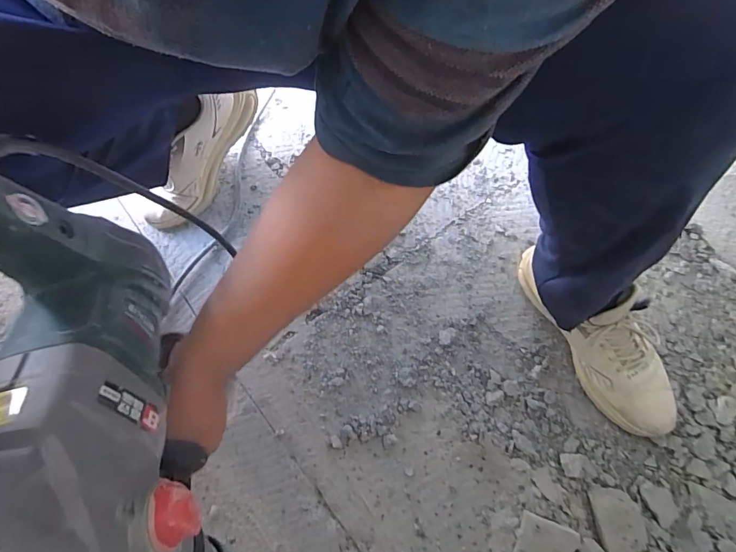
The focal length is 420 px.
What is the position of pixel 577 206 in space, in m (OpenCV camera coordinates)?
(0.171, -0.057, 0.343)

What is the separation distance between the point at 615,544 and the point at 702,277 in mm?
416

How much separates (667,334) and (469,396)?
1.029 ft

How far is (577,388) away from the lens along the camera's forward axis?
591 millimetres

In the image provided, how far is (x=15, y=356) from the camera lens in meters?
0.242

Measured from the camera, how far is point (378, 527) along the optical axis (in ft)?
1.748

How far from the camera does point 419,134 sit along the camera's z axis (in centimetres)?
23.0

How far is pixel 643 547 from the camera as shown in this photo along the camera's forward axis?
0.505m

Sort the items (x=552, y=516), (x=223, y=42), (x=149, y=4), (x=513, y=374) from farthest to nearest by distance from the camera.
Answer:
1. (x=513, y=374)
2. (x=552, y=516)
3. (x=223, y=42)
4. (x=149, y=4)

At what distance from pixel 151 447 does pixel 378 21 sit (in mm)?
280

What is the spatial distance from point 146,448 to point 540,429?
484 mm

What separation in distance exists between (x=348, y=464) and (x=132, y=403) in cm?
35.7

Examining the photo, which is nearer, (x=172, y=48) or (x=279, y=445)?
(x=172, y=48)

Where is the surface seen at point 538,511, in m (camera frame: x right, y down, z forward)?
(0.205, 0.283, 0.519)

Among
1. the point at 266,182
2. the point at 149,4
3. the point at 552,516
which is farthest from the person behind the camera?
the point at 266,182

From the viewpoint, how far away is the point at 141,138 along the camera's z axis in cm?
53.6

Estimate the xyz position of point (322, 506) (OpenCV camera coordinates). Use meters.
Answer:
(-0.057, 0.288, 0.543)

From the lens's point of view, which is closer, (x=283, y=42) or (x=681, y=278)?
(x=283, y=42)

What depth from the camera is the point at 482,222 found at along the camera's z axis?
693mm

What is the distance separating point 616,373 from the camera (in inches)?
21.37

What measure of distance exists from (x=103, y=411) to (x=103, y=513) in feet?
0.169

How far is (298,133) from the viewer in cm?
75.5

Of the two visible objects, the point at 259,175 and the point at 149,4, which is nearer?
the point at 149,4
